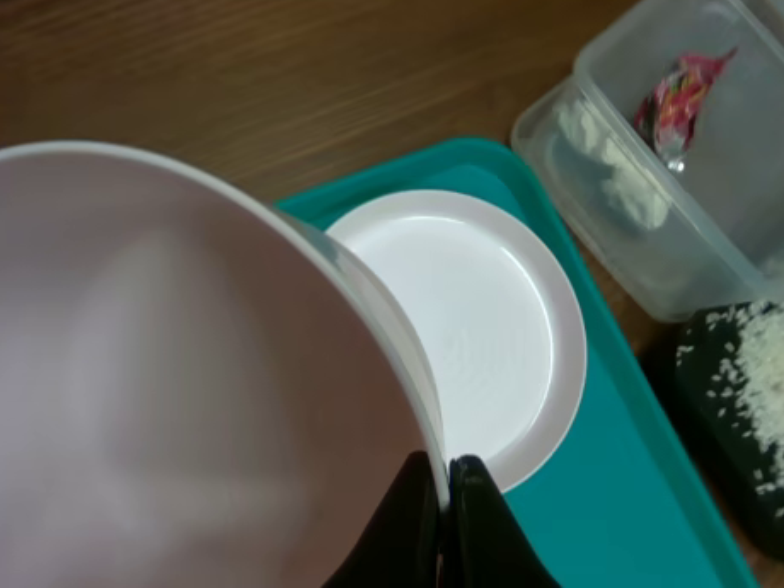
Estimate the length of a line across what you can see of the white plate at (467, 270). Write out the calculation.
Actual size ≈ 17.8 cm
Edges: (413, 192), (551, 452)
Size in pixels = sqrt((551 - 413)^2 + (452 - 192)^2) = 294 px
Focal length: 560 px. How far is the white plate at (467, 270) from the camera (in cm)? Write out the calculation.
Distance = focal length * actual size / size in pixels = 560 * 17.8 / 294 = 33.9 cm
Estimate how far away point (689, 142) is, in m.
0.419
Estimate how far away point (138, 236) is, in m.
0.119
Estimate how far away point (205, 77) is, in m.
0.347
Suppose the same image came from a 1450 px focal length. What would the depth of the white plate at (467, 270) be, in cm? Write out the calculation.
Distance = focal length * actual size / size in pixels = 1450 * 17.8 / 294 = 87.8 cm
